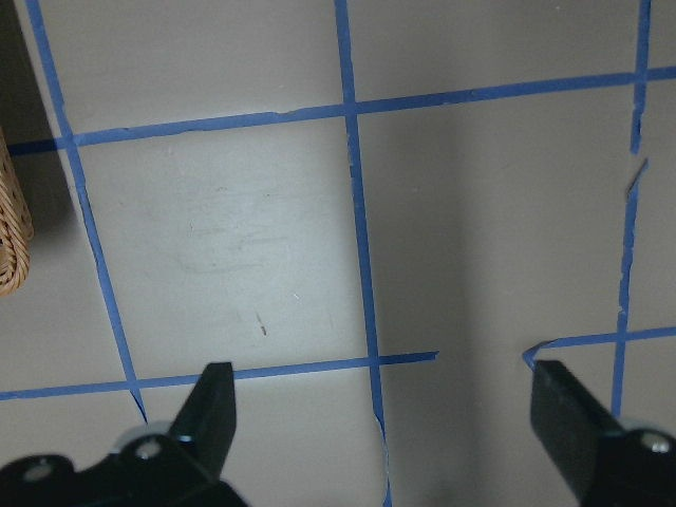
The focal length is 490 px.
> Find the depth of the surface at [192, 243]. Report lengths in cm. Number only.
44.4
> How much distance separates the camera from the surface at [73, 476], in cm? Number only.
9.6
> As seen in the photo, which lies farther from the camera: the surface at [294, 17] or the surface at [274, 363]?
surface at [274, 363]
